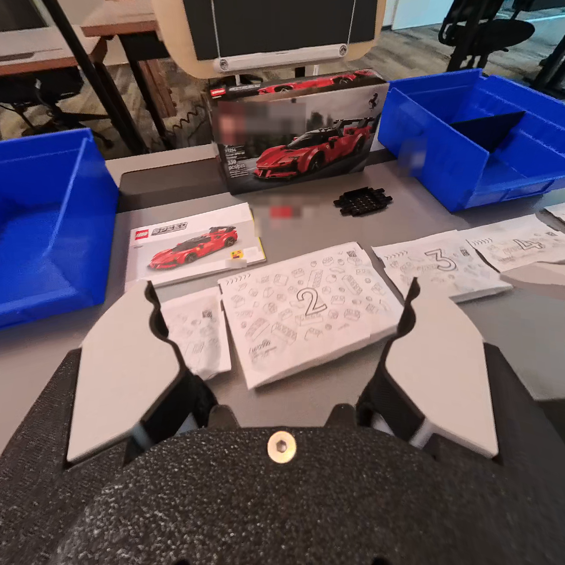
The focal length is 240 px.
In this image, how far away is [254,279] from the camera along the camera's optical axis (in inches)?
12.11

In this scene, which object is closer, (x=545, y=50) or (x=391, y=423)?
(x=391, y=423)

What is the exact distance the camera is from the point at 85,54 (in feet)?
3.303

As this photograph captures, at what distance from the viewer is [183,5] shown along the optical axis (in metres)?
0.318

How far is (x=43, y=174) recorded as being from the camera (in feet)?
1.312

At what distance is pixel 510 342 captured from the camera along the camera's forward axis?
10.52 inches

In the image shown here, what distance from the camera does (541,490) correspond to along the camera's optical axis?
4.6 cm

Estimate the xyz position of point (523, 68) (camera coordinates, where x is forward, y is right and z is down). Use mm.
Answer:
(2580, 2628, -2333)

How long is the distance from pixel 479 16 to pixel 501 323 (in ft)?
8.463

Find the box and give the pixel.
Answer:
(299, 137)

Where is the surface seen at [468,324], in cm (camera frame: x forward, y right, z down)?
(8.5, 6.7, 1.5)

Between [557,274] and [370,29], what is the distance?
0.458m

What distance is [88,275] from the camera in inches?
11.39

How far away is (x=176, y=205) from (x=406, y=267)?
0.388 meters

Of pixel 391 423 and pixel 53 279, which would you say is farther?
pixel 53 279

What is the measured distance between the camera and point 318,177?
450mm

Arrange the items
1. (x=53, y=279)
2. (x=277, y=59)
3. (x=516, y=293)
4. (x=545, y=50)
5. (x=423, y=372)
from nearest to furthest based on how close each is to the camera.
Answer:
(x=423, y=372) < (x=516, y=293) < (x=53, y=279) < (x=277, y=59) < (x=545, y=50)

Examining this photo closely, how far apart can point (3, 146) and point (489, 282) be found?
718 mm
